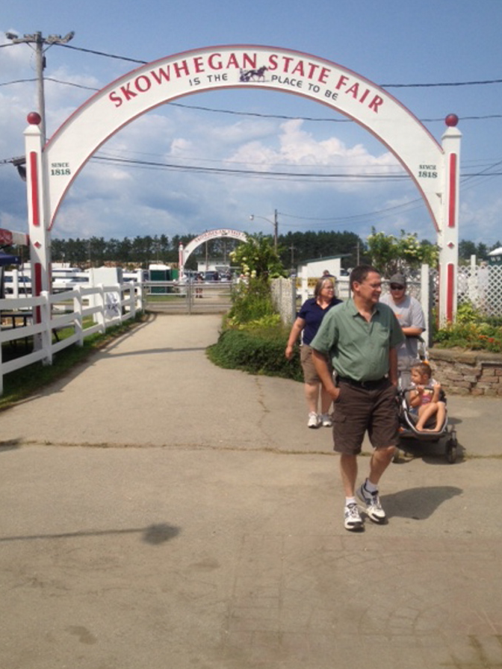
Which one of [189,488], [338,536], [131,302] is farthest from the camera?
[131,302]

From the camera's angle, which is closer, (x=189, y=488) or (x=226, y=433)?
(x=189, y=488)

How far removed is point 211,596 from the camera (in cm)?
393

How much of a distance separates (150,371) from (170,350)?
2476 mm

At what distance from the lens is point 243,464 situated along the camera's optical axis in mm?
6523

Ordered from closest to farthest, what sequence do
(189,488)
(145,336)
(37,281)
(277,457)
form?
(189,488) → (277,457) → (37,281) → (145,336)

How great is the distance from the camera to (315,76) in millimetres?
12172

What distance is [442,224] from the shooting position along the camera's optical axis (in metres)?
12.4

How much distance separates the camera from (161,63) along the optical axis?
1207cm

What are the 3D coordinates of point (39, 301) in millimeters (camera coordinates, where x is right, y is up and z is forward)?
(-3441, 542, 11229)

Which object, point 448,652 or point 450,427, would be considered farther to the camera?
point 450,427

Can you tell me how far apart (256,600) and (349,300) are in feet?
7.25

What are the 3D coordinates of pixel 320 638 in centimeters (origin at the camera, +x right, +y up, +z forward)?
(35, -154, 349)

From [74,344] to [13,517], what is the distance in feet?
29.7

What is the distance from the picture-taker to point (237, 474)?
6219 millimetres

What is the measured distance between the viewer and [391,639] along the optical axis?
3.48m

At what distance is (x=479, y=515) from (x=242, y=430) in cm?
315

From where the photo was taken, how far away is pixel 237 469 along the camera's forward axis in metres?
6.38

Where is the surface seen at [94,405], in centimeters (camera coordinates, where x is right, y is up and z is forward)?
(-201, -92, 886)

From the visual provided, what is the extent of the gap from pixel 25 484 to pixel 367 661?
358 centimetres

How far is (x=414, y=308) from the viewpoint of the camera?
285 inches

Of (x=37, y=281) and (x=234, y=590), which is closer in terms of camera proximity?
(x=234, y=590)

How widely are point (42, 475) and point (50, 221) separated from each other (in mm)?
7122
